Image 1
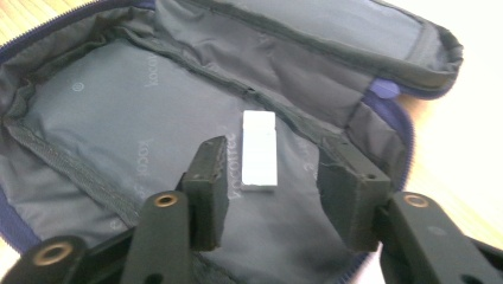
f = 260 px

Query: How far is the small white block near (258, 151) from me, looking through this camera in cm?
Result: 13.3cm.
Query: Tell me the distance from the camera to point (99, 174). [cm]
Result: 13.6cm.
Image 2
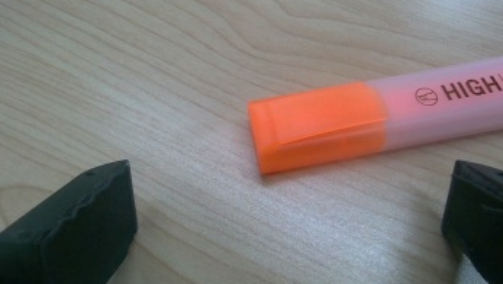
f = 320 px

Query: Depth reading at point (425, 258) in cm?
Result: 8.9cm.
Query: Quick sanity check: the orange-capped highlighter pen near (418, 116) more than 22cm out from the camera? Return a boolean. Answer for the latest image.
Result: False
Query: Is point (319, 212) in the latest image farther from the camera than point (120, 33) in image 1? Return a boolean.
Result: False
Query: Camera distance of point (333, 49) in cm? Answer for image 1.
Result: 13.7cm.
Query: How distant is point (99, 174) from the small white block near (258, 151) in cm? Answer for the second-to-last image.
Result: 8.5cm.
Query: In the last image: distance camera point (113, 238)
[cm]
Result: 7.4cm.
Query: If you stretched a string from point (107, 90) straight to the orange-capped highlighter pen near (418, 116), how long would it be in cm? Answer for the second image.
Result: 11.0cm.
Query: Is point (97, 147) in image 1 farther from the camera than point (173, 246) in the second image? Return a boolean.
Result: True
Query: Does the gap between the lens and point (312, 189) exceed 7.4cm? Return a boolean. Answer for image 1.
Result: True
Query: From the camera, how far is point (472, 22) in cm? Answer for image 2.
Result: 13.4cm.
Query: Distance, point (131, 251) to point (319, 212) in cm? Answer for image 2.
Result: 5.8cm.
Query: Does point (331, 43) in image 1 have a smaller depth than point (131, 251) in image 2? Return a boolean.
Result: False
